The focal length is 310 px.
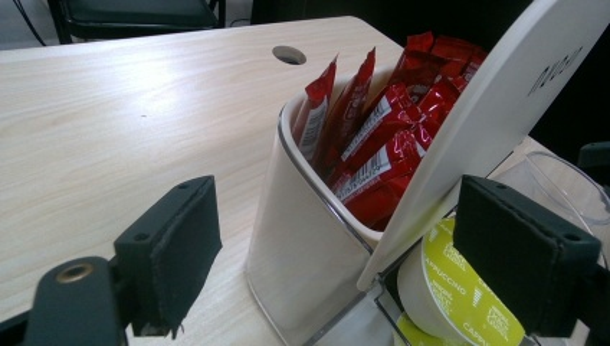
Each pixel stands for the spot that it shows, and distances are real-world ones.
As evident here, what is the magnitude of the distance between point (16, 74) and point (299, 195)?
31.8 cm

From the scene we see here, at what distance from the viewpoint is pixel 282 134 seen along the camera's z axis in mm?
123

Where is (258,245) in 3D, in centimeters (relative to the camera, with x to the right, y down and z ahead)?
(-2.6, 4.3, 18.1)

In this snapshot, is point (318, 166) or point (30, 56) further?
point (30, 56)

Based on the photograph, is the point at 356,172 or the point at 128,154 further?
the point at 128,154

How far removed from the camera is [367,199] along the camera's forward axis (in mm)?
123

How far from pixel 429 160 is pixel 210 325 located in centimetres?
18.4

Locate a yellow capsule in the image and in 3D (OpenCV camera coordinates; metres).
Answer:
(453, 287), at (0.058, 0.045, 0.120)

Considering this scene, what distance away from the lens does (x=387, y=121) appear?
130 millimetres

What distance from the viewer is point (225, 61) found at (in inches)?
15.14

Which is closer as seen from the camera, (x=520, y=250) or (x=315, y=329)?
(x=520, y=250)

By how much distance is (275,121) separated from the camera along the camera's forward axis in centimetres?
33.6

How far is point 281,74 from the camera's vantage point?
1.313ft

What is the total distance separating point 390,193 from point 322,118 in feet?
0.13

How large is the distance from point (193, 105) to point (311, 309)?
0.798ft

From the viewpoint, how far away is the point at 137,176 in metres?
0.25

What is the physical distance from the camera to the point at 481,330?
0.11m

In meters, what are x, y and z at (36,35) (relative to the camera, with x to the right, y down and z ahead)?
(-0.910, -0.467, 1.055)
